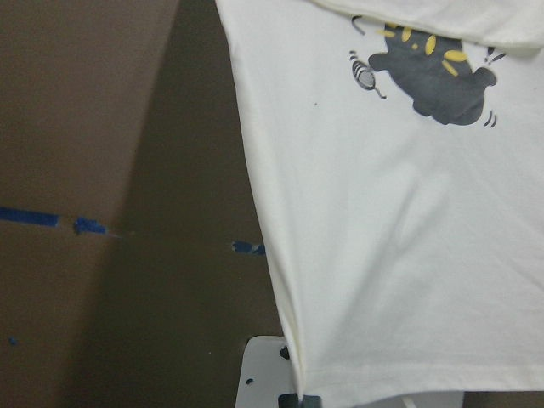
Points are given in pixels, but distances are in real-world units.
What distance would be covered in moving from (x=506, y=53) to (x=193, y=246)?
0.346m

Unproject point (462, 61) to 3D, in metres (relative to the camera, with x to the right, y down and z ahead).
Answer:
(0.175, -0.133, 0.363)

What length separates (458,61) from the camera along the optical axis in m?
0.362

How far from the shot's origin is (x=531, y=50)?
381 mm

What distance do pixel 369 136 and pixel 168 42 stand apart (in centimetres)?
18.9

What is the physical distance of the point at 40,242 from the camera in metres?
0.316

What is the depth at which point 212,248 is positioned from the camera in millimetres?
356

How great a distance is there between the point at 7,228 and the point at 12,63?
0.129 meters

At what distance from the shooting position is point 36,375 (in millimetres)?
318

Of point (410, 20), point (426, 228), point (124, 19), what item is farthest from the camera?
point (410, 20)

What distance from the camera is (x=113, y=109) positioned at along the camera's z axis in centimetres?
33.0

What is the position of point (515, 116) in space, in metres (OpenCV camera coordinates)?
(0.225, -0.083, 0.365)

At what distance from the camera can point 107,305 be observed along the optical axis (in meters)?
0.332

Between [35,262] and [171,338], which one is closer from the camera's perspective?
[35,262]

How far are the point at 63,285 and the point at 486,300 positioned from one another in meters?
0.341

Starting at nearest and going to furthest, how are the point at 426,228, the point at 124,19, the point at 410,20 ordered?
the point at 426,228
the point at 124,19
the point at 410,20

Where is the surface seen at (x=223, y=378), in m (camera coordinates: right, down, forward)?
(-0.045, 0.157, 0.360)

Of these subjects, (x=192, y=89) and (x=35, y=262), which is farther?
(x=192, y=89)

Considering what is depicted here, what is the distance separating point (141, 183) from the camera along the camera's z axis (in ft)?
1.108

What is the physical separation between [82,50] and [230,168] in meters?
0.154

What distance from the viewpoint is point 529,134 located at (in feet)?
1.188

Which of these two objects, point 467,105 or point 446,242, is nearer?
point 446,242

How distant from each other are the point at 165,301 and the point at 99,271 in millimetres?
60
